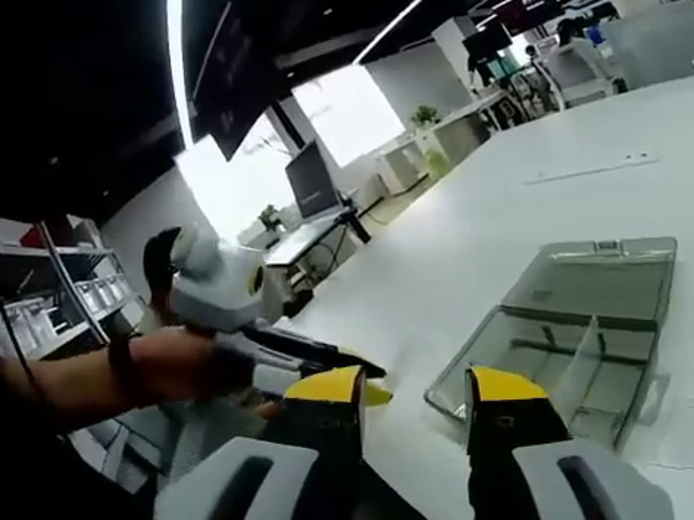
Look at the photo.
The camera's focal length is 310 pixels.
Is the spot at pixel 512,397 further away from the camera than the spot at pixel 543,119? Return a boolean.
false
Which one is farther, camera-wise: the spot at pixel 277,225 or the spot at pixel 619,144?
the spot at pixel 277,225
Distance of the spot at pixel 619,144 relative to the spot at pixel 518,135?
approx. 576 mm
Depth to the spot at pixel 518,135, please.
approx. 934 mm
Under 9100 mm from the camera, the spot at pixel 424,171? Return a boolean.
true
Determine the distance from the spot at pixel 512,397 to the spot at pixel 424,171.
approx. 4988 mm
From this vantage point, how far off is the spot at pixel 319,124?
approx. 4884 mm
